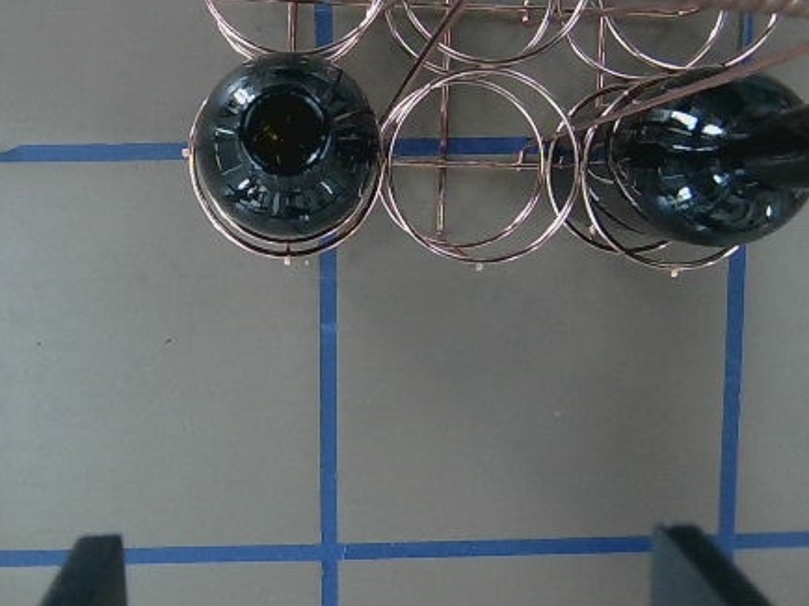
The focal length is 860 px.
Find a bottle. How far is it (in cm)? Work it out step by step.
Location: (716, 166)
Opposite edges: (740, 80), (787, 219)
Size in pixels = sqrt((787 - 740)^2 + (219 - 80)^2) = 147 px
True size ≈ 5.6 cm
Distance = focal length * true size / size in pixels = 860 * 5.6 / 147 = 32.8 cm
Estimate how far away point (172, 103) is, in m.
0.484
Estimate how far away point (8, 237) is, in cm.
49.0
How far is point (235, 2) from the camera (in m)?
0.481
